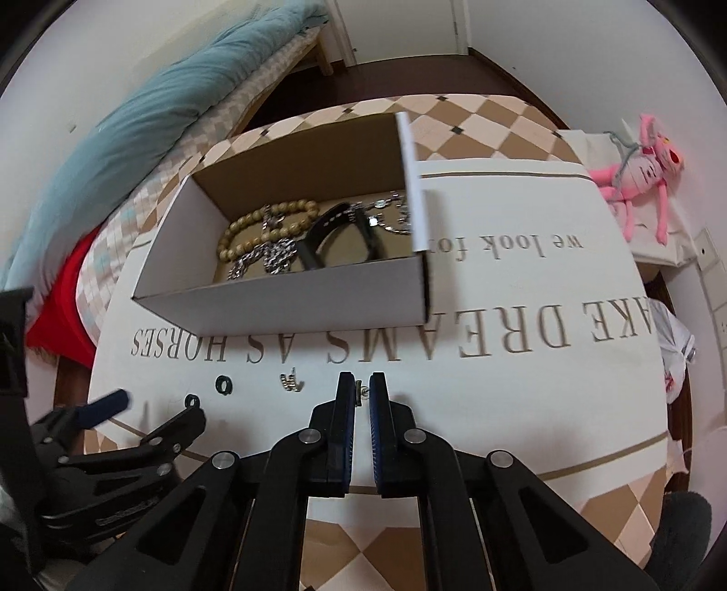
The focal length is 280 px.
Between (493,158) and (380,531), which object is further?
(493,158)

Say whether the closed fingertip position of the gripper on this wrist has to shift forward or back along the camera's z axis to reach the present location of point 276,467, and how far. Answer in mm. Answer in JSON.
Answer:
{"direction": "back", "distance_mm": 71}

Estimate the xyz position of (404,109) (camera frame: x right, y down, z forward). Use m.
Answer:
(0.052, -0.238, 0.270)

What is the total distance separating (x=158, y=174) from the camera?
0.366 metres

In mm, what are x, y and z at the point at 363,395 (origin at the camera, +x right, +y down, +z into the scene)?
(1, 48, 154)

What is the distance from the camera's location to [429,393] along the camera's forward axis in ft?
0.478

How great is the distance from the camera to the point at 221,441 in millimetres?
159

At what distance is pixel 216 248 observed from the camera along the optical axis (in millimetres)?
224

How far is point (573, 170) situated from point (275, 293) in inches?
10.96

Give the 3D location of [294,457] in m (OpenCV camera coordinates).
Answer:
(-0.017, 0.038, 0.063)

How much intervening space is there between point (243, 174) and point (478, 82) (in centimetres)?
167.6

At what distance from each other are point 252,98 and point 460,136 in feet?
2.171

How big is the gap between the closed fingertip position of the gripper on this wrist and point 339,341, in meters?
0.047

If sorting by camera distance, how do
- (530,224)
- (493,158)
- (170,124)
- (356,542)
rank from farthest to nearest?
(170,124), (493,158), (530,224), (356,542)

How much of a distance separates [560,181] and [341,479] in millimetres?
270

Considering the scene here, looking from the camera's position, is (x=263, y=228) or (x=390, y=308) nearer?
(x=390, y=308)

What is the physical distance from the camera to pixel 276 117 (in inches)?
51.50

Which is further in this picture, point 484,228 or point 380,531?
point 484,228

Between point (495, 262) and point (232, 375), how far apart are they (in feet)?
0.640

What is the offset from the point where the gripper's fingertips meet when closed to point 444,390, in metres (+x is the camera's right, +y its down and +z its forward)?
(0.044, 0.008, 0.015)

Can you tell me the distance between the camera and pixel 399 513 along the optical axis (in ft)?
0.397

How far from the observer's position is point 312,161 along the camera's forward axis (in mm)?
187

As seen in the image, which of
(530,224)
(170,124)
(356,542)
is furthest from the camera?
(170,124)

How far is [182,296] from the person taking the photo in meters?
0.131

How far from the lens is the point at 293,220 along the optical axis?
0.222 metres

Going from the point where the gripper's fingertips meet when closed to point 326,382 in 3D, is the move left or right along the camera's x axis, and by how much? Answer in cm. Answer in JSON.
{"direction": "left", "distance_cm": 2.1}

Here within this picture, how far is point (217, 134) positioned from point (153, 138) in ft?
0.529
